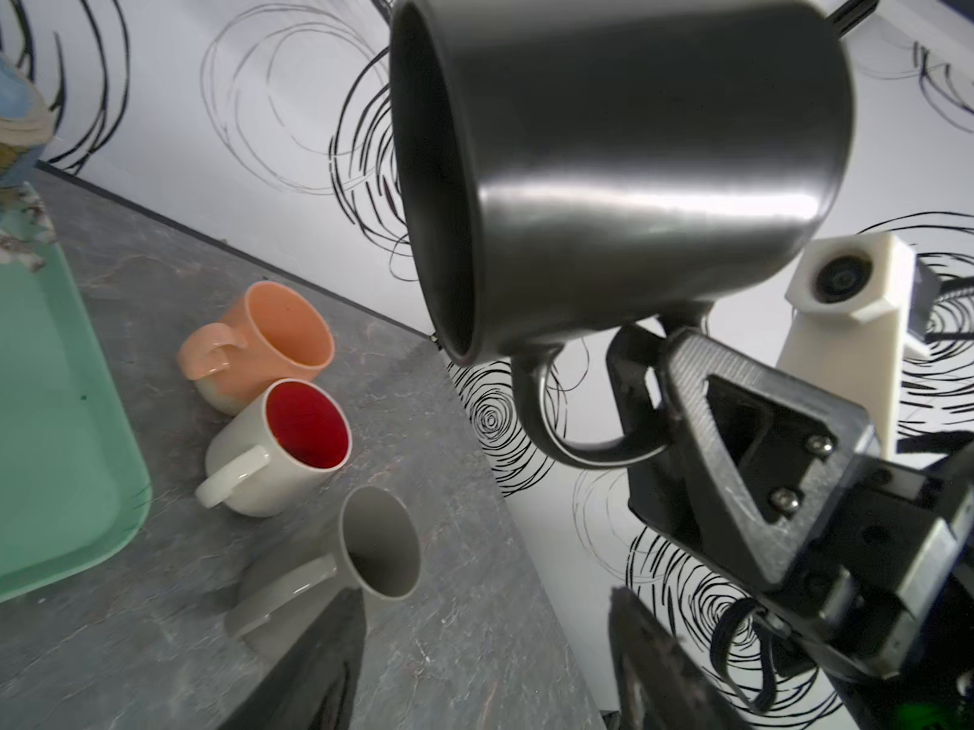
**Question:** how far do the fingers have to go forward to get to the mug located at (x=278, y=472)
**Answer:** Around 18.2 centimetres.

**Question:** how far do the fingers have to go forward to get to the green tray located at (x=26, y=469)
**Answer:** Around 13.1 centimetres.

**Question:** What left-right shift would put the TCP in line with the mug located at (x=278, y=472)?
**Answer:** Left: 15.3 centimetres.

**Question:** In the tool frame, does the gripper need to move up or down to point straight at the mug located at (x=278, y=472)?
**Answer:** Down.

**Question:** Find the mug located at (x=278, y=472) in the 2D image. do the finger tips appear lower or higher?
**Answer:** Lower.

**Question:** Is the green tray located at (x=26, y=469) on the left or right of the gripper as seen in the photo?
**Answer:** Left.

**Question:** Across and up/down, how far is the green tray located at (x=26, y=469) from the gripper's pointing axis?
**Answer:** Left: 26.7 centimetres; down: 6.7 centimetres.

